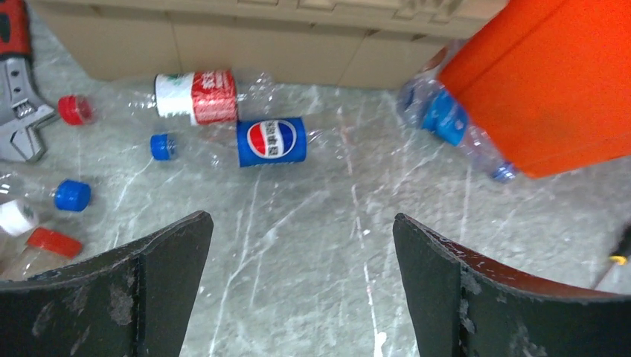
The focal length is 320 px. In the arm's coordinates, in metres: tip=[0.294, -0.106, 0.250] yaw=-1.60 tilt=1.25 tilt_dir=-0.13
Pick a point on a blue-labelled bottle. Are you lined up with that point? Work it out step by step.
Blue-labelled bottle: pixel (430, 109)
Going straight down, the gripper lands at: (253, 264)
Error right in the picture ≈ 0.222 m
Error up in the picture ≈ 0.210 m
Picture right, in the arm's axes = (cos(yaw), sin(yaw)) = (cos(-1.60), sin(-1.60)) = (-0.029, -1.000)
Picture up, in the arm's axes = (-sin(yaw), cos(yaw)) = (1.000, -0.029)
Move = error right × picture right + error up × picture up = 0.222 × (-0.029, -1.000) + 0.210 × (1.000, -0.029) = (0.204, -0.228) m
Goal = tip + move = (0.294, -0.106) + (0.204, -0.228) = (0.498, -0.334) m
Distance to move = √(0.204² + (-0.228)²) = 0.306 m
Lined up (within 0.02 m)? 0.306 ≥ 0.02, so no
